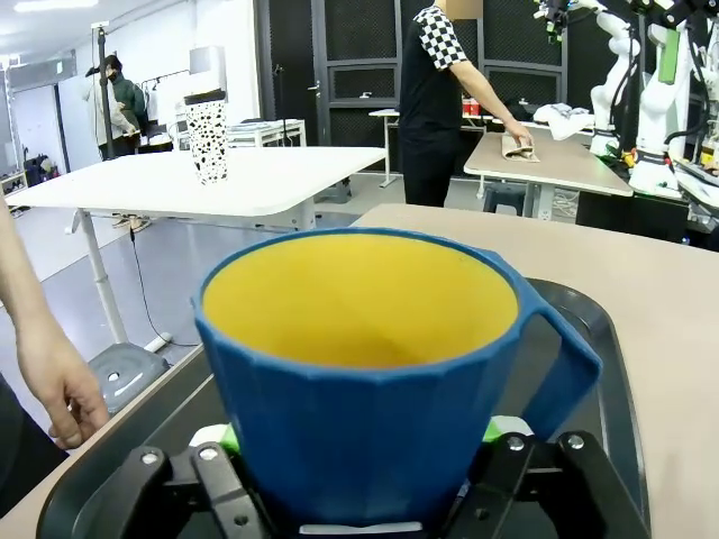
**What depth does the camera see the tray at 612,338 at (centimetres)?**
It's about 24.0cm away.

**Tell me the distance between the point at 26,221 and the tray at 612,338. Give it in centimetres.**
I get 554.6cm.

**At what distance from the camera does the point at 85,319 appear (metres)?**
1.909m or so.

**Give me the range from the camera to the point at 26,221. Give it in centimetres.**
Somewhere near 373.7cm.

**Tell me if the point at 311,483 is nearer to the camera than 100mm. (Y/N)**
Y

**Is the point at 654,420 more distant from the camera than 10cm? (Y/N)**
Y

